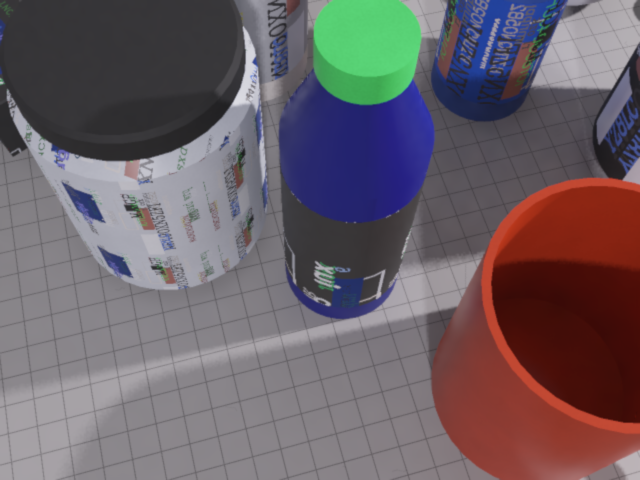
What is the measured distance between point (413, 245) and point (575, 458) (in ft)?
0.440

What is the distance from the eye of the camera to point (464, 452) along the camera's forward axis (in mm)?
330

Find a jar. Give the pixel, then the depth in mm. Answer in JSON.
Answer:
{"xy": [144, 129], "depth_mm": 252}

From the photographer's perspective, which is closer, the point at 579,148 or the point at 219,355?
the point at 219,355

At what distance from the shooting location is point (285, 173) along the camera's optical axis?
270mm

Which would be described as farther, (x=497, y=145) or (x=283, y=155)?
(x=497, y=145)

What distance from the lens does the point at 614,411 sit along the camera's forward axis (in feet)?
1.111

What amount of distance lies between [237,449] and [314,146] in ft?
0.487

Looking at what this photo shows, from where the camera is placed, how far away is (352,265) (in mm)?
303

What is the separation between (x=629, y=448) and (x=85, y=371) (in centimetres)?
22.1

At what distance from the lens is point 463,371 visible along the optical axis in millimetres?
284

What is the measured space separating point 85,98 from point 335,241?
98mm

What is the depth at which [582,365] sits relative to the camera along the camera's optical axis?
0.347 metres

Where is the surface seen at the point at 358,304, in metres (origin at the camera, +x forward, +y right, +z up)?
(0.343, 0.017, -0.028)

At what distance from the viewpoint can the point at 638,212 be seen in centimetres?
27.5

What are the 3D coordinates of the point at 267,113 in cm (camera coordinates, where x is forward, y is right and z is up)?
(40.4, -2.7, 6.4)

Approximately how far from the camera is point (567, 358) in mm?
348
